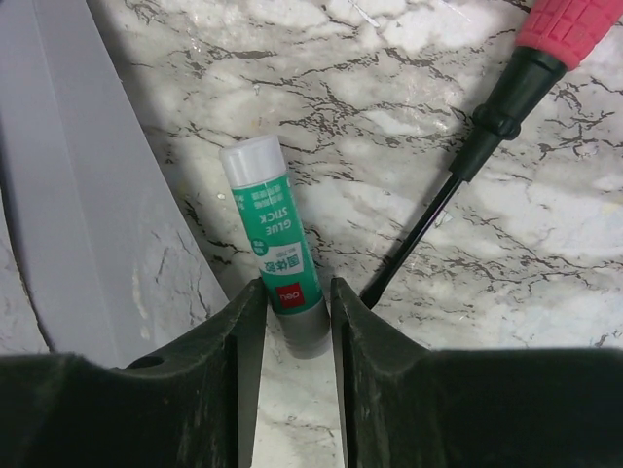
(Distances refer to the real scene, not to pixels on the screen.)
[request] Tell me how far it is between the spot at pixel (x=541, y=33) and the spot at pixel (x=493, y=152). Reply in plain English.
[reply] About 0.04m apart.
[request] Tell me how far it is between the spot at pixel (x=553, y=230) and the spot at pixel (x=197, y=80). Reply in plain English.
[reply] About 0.14m apart.
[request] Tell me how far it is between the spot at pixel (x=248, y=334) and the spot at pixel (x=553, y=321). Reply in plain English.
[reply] About 0.14m apart.
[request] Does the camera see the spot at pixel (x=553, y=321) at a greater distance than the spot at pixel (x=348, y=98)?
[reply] yep
